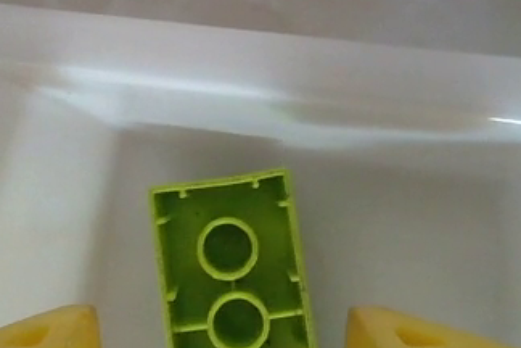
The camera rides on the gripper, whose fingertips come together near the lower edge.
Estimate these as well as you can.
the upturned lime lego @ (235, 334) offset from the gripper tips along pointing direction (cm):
3
